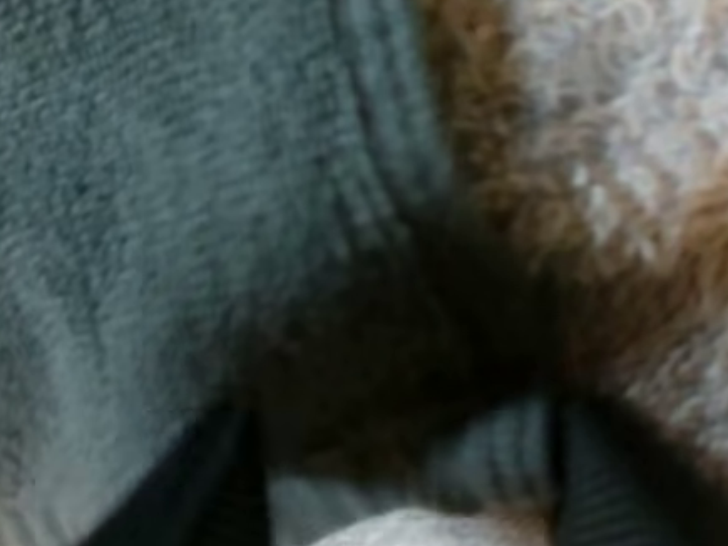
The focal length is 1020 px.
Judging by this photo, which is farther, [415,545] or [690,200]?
[415,545]

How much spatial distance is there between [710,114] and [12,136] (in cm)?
9.0

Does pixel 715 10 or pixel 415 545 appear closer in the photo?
pixel 715 10

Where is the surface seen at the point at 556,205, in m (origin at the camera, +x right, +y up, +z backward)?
(0.020, 0.007, -0.105)

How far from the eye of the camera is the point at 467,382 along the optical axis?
0.390 ft

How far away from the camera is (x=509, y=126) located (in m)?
0.104

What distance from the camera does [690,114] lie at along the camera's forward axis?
9.6 cm

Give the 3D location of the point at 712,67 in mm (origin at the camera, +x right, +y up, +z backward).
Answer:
(32, 19, -93)

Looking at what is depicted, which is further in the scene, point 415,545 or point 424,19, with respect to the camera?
point 415,545

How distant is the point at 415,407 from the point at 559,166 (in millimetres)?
36

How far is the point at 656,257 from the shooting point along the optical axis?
102 mm

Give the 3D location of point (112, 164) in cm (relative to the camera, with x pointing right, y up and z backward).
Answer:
(-3.2, 1.4, -13.1)

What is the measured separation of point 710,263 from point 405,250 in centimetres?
3.2

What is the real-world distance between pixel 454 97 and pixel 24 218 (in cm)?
6.7

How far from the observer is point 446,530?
130 millimetres

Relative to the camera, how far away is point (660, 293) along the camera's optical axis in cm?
10.3

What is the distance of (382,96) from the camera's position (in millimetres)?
108

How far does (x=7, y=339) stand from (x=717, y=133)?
10.4 cm

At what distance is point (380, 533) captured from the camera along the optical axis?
13.6 centimetres

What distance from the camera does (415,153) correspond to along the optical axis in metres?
0.109

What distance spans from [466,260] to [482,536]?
0.037m
